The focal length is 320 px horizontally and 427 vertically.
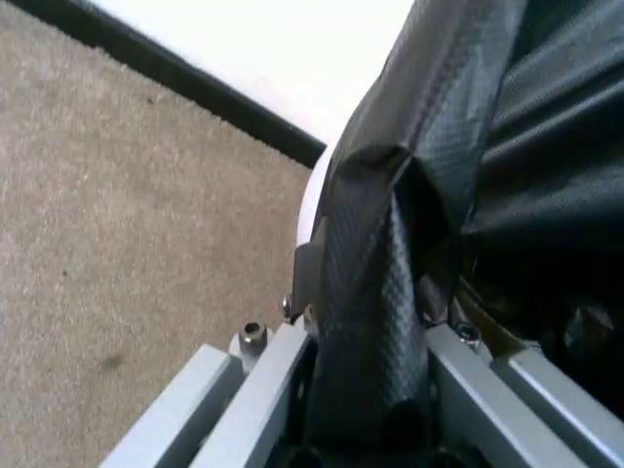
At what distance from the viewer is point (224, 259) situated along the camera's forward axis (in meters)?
0.449

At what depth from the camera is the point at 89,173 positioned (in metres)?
0.384

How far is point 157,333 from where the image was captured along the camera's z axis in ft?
1.227

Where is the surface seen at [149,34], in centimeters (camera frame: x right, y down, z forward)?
(-22.3, -20.7, 42.5)

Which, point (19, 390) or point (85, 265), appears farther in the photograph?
point (85, 265)

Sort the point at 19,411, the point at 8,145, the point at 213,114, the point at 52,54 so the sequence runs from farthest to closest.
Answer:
the point at 213,114, the point at 52,54, the point at 8,145, the point at 19,411

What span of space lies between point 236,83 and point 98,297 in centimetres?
28.9

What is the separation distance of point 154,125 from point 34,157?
0.464 feet

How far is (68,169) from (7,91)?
0.301ft

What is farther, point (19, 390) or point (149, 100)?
point (149, 100)

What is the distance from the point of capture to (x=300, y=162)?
581 mm

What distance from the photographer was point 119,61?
0.446 metres

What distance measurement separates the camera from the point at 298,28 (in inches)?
16.29

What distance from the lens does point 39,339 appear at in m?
0.314

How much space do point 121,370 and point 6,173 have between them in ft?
0.673

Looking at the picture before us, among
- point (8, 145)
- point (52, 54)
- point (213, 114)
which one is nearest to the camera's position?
point (8, 145)

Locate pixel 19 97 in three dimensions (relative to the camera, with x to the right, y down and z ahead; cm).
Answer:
(-34.6, -12.3, 36.5)

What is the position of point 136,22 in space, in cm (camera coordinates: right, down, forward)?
(-23.7, -21.4, 41.4)

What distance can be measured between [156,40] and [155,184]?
0.150 m

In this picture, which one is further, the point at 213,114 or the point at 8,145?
the point at 213,114

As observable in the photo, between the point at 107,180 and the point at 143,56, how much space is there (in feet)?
0.491

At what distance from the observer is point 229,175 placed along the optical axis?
495 millimetres

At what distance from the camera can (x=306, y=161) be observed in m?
0.581
